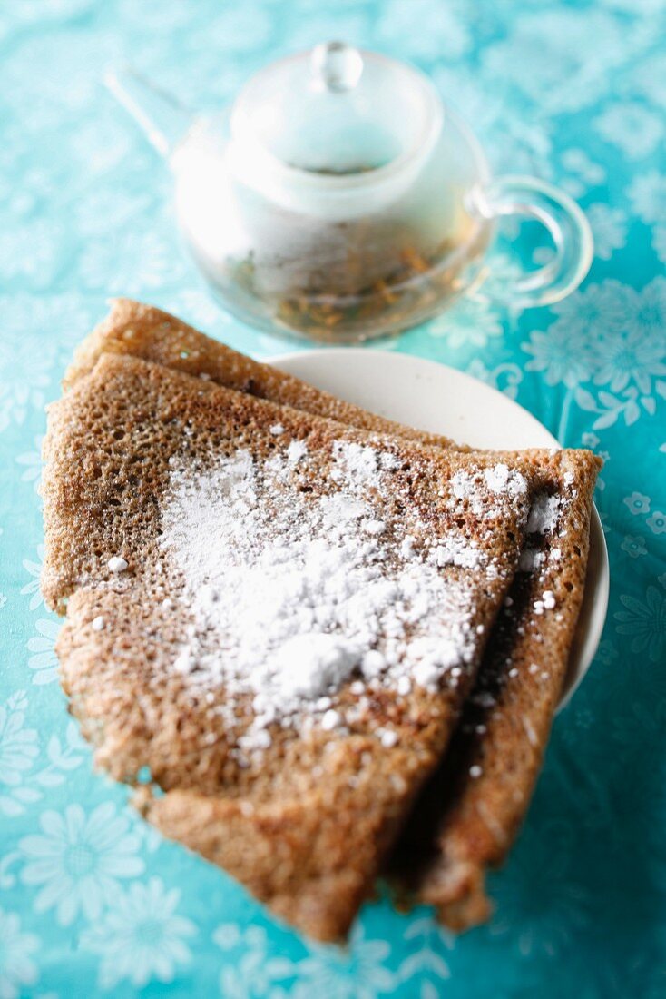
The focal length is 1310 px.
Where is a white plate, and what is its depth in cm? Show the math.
Location: (459, 422)
Opposite edges: (351, 348), (606, 608)
Size in pixels = sqrt((606 - 351)^2 + (608 - 348)^2) = 364 px
Real size: about 12.7 cm
Depth = focal length * real size / size in pixels = 1310 * 12.7 / 364 = 45.7 cm
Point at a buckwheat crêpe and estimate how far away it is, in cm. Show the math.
Location: (505, 675)
Opposite edges: (126, 300), (515, 829)
Size in pixels = sqrt((515 - 126)^2 + (829 - 300)^2) = 657 px
Real size: about 19.1 cm
Depth = focal length * real size / size in pixels = 1310 * 19.1 / 657 = 38.1 cm
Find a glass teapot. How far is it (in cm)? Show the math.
Location: (348, 198)
Opposite edges: (112, 90), (588, 262)
Size in pixels = sqrt((588 - 112)^2 + (262 - 90)^2) = 506 px
Real size: about 18.1 cm
Depth = focal length * real size / size in pixels = 1310 * 18.1 / 506 = 46.9 cm
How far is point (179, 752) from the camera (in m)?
0.368
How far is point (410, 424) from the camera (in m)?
0.455
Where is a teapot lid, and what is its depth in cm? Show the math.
Location: (337, 112)
Opposite edges: (232, 112), (443, 112)
Size in pixels = 443 - 232 = 211 px
Real size: about 7.4 cm
Depth = focal length * real size / size in pixels = 1310 * 7.4 / 211 = 45.9 cm
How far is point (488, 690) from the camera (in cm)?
38.2
